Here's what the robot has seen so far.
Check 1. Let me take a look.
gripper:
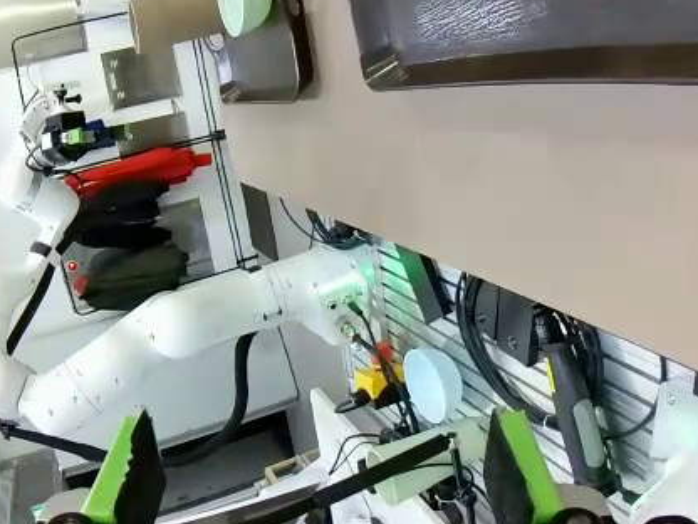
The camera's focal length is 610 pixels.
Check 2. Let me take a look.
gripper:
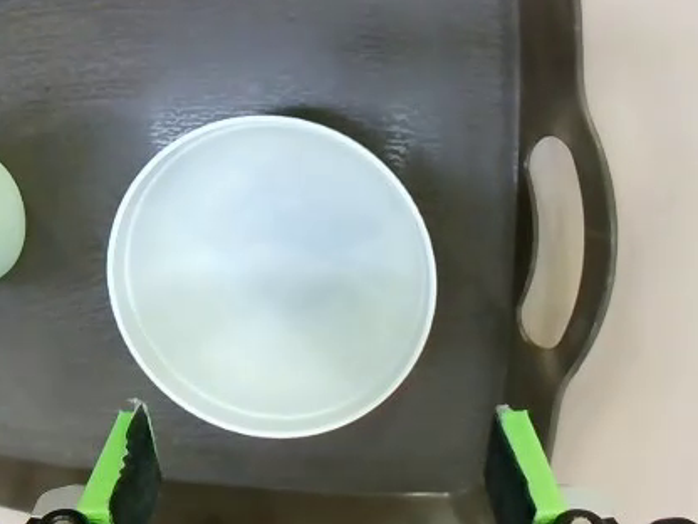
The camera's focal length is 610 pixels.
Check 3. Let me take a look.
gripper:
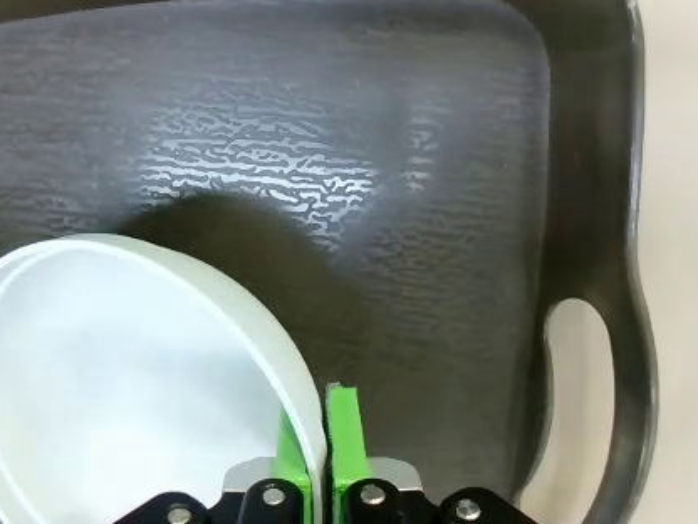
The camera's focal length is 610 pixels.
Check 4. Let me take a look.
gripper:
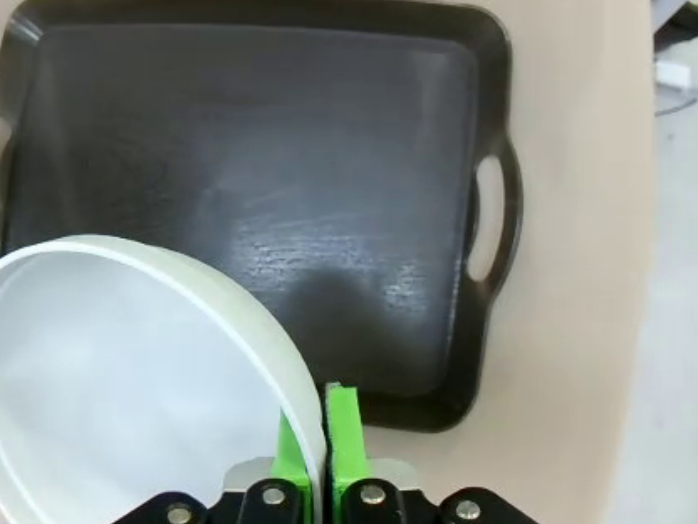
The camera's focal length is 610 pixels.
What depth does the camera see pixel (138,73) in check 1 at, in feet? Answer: 12.7 feet.
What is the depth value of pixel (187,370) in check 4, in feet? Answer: 0.6 feet.
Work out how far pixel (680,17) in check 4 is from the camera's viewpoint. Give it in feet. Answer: 3.5 feet.
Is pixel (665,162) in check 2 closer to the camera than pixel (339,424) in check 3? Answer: No.
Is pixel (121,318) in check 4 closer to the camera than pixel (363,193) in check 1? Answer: Yes.
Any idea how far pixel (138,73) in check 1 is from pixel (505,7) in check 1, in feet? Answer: 13.1 feet.
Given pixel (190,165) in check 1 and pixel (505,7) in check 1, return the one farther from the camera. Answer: Pixel (190,165) in check 1.
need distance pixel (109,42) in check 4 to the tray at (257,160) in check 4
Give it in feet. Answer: 0.5 feet.
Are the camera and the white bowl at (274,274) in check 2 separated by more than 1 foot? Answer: No.
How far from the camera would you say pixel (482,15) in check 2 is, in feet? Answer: 0.7 feet.
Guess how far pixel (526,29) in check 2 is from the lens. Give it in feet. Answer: 0.7 feet.
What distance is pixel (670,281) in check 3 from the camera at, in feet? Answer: 0.6 feet.
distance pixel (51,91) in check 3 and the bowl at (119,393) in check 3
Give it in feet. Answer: 0.3 feet.
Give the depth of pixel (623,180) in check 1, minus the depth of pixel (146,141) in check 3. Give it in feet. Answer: 0.5 feet.
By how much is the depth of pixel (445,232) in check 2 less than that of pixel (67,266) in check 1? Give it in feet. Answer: 12.2 feet.
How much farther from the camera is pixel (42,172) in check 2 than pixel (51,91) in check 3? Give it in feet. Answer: 0.3 feet.
